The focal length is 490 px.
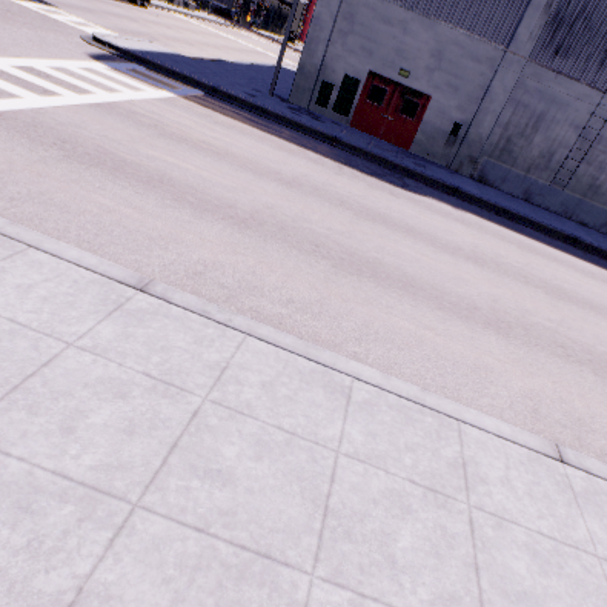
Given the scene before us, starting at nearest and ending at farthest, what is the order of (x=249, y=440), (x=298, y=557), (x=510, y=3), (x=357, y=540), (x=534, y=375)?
(x=298, y=557) → (x=357, y=540) → (x=249, y=440) → (x=534, y=375) → (x=510, y=3)

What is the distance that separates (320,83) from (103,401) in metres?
22.3

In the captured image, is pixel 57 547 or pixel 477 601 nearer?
pixel 57 547

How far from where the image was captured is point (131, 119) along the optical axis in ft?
41.2

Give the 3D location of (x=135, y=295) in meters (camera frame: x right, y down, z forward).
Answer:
(-1.78, -0.05, 5.30)

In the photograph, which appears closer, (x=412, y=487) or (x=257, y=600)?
(x=257, y=600)

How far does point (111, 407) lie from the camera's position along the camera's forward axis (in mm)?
3792

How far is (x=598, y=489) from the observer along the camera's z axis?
501cm

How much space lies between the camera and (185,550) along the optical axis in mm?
2939

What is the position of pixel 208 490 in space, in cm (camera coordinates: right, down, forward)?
(-68, 135, 339)

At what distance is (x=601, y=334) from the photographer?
10673 mm

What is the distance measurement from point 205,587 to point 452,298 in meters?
7.64

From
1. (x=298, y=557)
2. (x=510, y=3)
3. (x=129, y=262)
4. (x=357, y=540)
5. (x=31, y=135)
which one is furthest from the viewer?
(x=510, y=3)

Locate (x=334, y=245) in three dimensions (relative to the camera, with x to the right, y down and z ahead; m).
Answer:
(0.60, -1.07, 9.70)

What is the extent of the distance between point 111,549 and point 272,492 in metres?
1.20

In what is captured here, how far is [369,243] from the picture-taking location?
10557 mm

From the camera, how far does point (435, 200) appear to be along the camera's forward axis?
56.4 feet

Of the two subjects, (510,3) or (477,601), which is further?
(510,3)

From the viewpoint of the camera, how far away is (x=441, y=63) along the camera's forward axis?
2209 centimetres

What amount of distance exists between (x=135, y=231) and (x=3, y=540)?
17.2 feet

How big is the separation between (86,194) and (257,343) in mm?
4328

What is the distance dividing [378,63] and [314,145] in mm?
7115

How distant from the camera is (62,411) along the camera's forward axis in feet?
11.8
